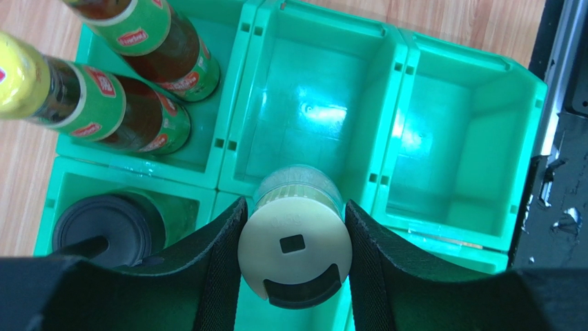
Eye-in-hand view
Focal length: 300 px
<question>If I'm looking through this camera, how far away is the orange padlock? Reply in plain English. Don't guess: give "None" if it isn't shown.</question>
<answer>None</answer>
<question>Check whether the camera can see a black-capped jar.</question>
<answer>yes</answer>
